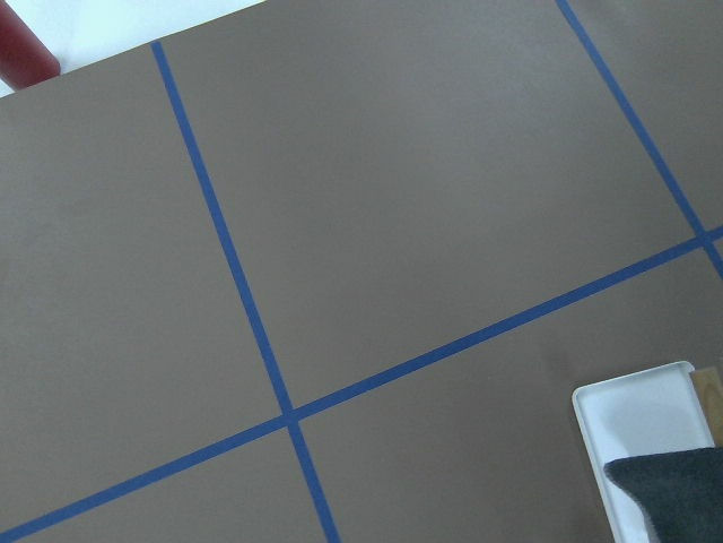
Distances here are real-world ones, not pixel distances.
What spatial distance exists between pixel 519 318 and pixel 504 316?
0.013 m

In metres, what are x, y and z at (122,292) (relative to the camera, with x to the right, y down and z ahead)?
(-0.214, 0.016, 0.470)

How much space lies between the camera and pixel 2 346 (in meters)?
0.460

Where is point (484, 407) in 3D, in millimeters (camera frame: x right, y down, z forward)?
(103, 112, 444)

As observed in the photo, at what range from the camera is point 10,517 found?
1.401 feet

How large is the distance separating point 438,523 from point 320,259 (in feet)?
0.792

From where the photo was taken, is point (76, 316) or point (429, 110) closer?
point (76, 316)

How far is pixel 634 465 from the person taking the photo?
14.19 inches

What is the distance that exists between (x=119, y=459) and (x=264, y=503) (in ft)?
0.418

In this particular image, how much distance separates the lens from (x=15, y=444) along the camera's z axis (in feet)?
1.445

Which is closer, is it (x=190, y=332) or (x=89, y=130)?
(x=190, y=332)

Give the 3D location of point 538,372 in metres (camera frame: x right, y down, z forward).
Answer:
(0.151, 0.084, 0.450)

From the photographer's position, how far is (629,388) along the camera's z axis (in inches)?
17.46

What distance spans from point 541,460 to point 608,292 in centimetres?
15.8

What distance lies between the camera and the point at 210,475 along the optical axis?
1.422 ft

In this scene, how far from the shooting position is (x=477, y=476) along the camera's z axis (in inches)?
16.97

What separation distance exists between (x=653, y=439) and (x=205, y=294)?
1.315 ft

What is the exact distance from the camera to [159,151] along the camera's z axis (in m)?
0.502

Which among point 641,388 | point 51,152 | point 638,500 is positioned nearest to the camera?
point 638,500

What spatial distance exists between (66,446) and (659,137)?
0.601 m

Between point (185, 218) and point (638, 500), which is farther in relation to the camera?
point (185, 218)

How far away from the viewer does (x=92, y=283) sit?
0.472 meters

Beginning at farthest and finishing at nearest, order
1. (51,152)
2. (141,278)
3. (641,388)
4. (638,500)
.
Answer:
(51,152), (141,278), (641,388), (638,500)
